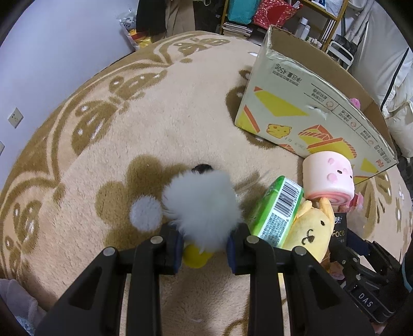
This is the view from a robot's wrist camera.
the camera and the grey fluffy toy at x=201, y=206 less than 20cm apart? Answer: yes
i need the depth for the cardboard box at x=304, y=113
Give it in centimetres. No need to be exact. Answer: ~13cm
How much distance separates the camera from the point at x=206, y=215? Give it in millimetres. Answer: ~81mm
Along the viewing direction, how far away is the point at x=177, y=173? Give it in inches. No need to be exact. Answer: ~6in
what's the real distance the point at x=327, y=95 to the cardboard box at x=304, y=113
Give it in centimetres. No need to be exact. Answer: ~3cm
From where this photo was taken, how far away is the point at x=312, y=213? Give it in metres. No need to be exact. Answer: ~0.13m
